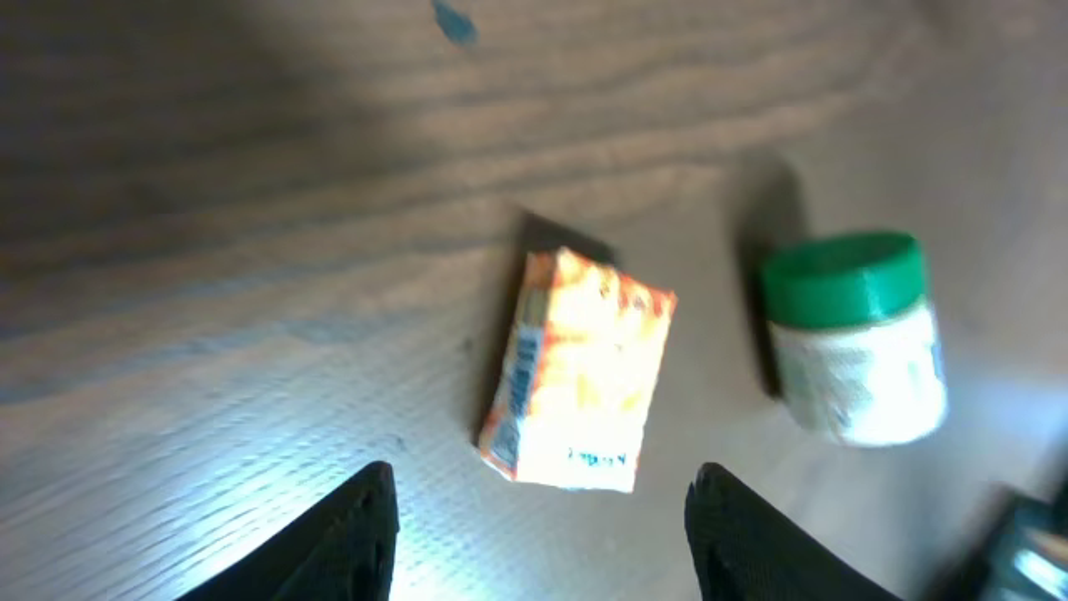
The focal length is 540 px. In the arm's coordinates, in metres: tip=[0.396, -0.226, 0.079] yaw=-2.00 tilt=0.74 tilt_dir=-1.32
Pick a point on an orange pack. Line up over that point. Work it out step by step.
Orange pack: at (564, 423)
Spot straight below the gripper: (369, 404)
Error right in the image ≈ 0.054 m
Error up in the image ≈ -0.007 m
Image right, in the arm's axes = (cos(yaw), sin(yaw)) = (cos(-2.00), sin(-2.00)) = (-0.416, -0.909)
Image up, in the arm's axes = (-sin(yaw), cos(yaw)) = (0.909, -0.416)
Move = error right · image right + error up · image up = 0.054 · (-0.416, -0.909) + (-0.007) · (0.909, -0.416) = (-0.029, -0.046) m
New position = tip + move = (0.396, -0.226) + (-0.029, -0.046) = (0.367, -0.272) m
Length of the move = √((-0.029)² + (-0.046)²) = 0.054 m
Lined up before the move (within 0.02 m)? 0.054 ≥ 0.02, so no
